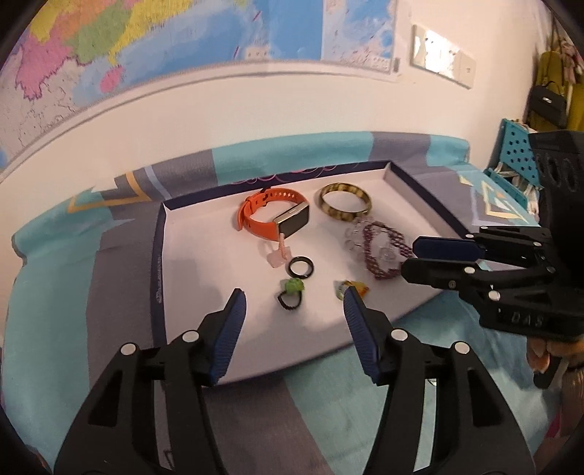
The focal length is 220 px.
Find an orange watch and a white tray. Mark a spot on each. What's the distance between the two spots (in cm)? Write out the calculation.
Orange watch: at (295, 218), depth ≈ 20.7 cm
White tray: at (207, 259), depth ≈ 19.3 cm
Gap across the image ≈ 8.7 cm
Depth gap = 20.7 - 19.3 = 1.4 cm
Straight-line distance = √(gap across the image² + depth gap²) = √(8.7² + 1.4²) = 8.8 cm
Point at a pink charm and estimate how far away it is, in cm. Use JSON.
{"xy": [280, 256], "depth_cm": 19.6}
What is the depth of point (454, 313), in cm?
15.7
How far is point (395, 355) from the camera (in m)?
0.067
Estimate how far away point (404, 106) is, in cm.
33.0
